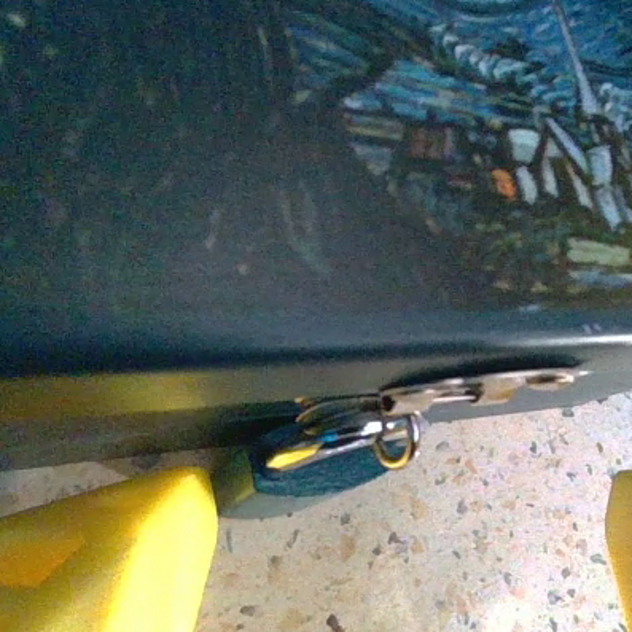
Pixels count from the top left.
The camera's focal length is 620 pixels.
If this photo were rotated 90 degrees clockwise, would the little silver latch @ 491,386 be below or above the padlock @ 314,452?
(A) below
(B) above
A
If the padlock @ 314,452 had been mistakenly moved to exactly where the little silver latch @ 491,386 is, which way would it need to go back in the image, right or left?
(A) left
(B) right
A
